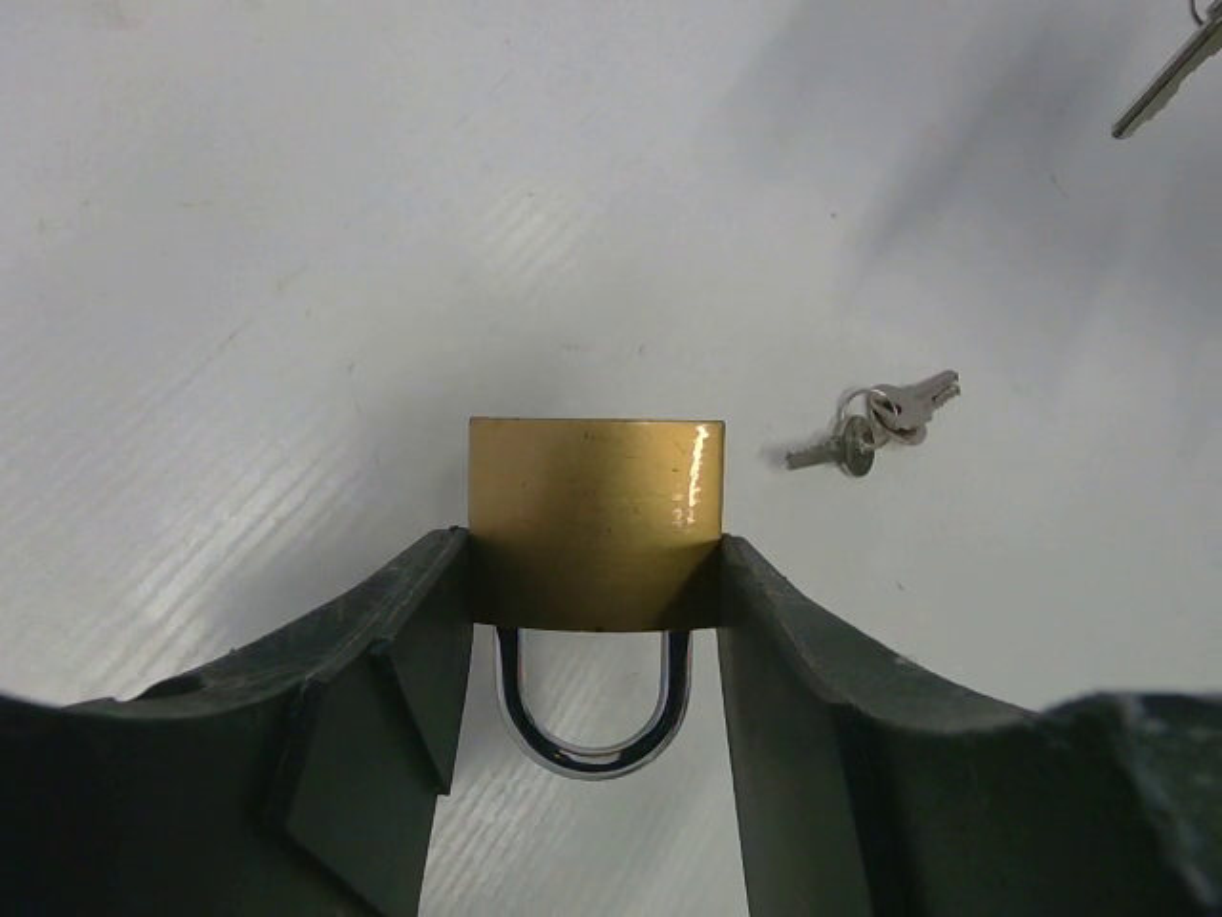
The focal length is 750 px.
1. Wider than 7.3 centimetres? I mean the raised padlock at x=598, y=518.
no
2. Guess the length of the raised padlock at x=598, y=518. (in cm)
7
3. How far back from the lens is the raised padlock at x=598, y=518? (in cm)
14
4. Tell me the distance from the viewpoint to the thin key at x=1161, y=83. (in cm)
15
